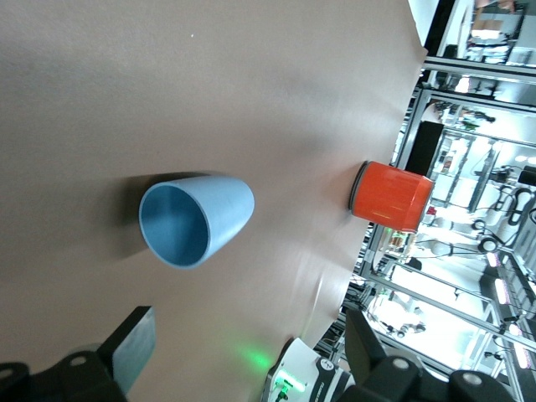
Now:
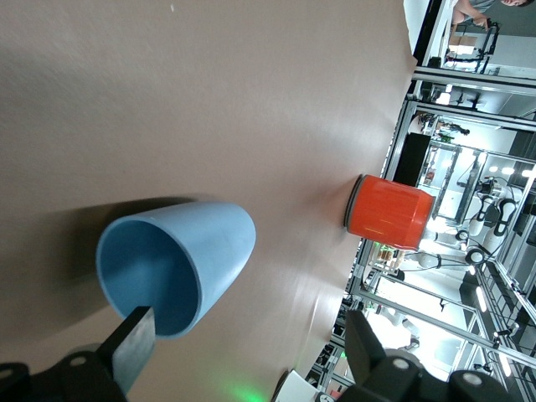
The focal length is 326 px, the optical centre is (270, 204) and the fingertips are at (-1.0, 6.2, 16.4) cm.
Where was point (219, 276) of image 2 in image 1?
[222, 227]
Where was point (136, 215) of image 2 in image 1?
[168, 182]
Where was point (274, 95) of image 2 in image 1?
[274, 92]
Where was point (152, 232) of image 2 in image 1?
[178, 197]
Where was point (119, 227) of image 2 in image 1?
[155, 190]
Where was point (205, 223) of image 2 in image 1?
[215, 190]
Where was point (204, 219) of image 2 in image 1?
[215, 187]
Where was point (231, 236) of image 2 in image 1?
[234, 201]
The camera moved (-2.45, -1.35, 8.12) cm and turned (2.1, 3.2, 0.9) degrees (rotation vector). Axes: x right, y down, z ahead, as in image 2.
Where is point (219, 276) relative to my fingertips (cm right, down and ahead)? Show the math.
Same point in image 1: (222, 227)
Lens distortion: small
With the camera's turn undone = (222, 227) rotated by (-2.1, -3.2, -0.9) degrees = (203, 240)
Shift in y = 240 - 276 = -36 px
Pixels from centre = 240 - 204 = 36 px
Depth = (focal length * move down - pixels from centre * move ahead) / shift = (326 * (-1.35) - 36 * 8.12) / (-36) = (-440.1 - 292.32) / (-36) = -732.42 / (-36) = 20.3 cm
Right of the camera = (x - centre x) * depth / focal length = (219 - 270) * 20.3 / 326 = -3.2 cm
Down from the camera = (y - centre y) * depth / focal length = (276 - 204) * 20.3 / 326 = 4.5 cm
Offset = (right, down, depth) - fingertips = (-3.2, 4.5, 20.3) - (-1.0, 6.2, 16.4) = (-2.2, -1.7, 3.9) cm
Would the fingertips close on that exact spot? no
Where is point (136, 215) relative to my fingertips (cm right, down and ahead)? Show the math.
Same point in image 1: (168, 182)
Lens distortion: small
With the camera's turn undone = (168, 182) rotated by (-2.1, -3.2, -0.9) degrees = (148, 195)
Shift in y = 195 - 215 = -20 px
Pixels from centre = 195 - 204 = -9 px
Depth = (focal length * move down - pixels from centre * move ahead) / shift = (326 * (-1.35) - (-9) * 8.12) / (-20) = (-440.1 - (-73.08)) / (-20) = -367.02 / (-20) = 18.4 cm
Right of the camera = (x - centre x) * depth / focal length = (136 - 270) * 18.4 / 326 = -7.6 cm
Down from the camera = (y - centre y) * depth / focal length = (215 - 204) * 18.4 / 326 = 0.6 cm
Offset = (right, down, depth) - fingertips = (-7.6, 0.6, 18.4) - (-1.0, 6.2, 16.4) = (-6.6, -5.6, 2.0) cm
Would the fingertips close on that exact spot? no
